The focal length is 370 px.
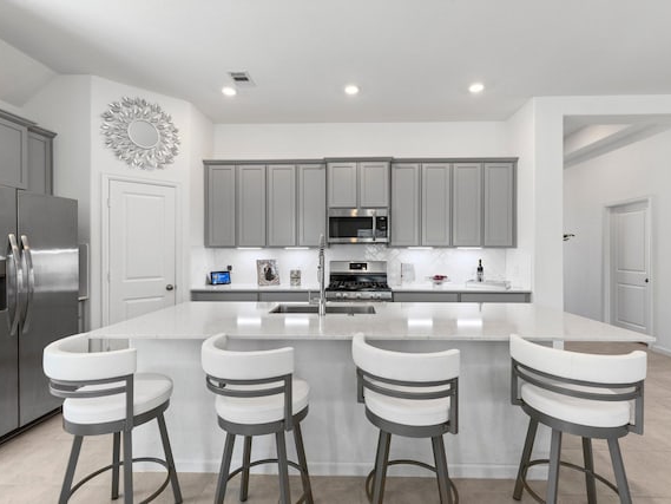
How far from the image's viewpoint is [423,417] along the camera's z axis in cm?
157

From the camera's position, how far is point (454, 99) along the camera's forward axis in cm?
404

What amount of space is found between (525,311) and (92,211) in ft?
12.6

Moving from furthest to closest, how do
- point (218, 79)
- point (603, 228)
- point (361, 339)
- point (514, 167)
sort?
1. point (603, 228)
2. point (514, 167)
3. point (218, 79)
4. point (361, 339)

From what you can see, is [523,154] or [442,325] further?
[523,154]

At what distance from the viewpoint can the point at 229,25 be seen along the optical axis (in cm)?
277

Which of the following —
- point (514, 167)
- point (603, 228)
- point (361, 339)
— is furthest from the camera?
point (603, 228)

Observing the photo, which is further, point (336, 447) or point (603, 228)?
point (603, 228)

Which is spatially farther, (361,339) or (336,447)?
(336,447)

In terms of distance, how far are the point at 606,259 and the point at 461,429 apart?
5160mm

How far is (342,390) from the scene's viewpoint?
84.6 inches

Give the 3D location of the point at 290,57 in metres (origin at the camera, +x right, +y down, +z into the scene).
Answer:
(-0.38, -1.68, 3.20)

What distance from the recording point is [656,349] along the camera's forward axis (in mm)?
4748

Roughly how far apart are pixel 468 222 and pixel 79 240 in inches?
164

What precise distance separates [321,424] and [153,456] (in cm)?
102

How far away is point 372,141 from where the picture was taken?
481 centimetres

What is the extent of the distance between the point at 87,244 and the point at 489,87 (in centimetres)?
425

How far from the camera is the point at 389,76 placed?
3.51m

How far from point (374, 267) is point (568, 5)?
3.12m

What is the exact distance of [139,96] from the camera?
3.84m

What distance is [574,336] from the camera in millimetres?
1718

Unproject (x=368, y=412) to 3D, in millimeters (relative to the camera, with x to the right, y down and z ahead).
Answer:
(156, 750, 1721)

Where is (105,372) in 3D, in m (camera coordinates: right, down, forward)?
(-0.97, 0.51, 1.58)
